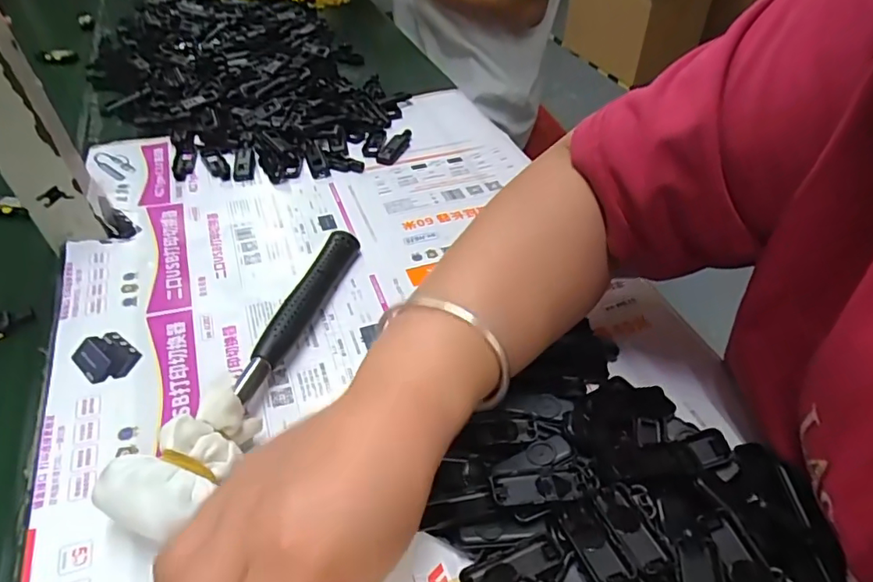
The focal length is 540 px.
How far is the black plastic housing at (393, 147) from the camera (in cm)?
52.9
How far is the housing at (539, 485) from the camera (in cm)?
26.3
